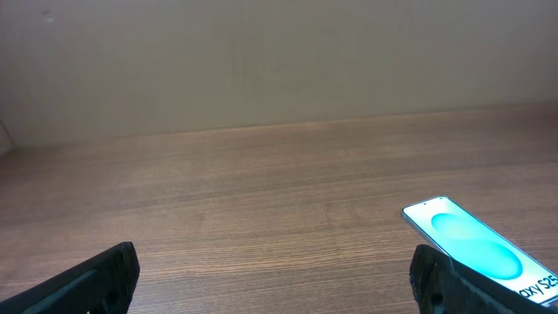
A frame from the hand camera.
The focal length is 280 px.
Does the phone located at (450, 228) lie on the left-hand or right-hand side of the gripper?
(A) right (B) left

A

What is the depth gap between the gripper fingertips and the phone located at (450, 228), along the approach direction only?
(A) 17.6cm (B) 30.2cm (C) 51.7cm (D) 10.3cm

A

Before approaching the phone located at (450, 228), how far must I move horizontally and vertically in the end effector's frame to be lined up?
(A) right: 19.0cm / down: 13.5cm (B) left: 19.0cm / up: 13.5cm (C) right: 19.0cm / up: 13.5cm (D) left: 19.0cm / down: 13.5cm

A

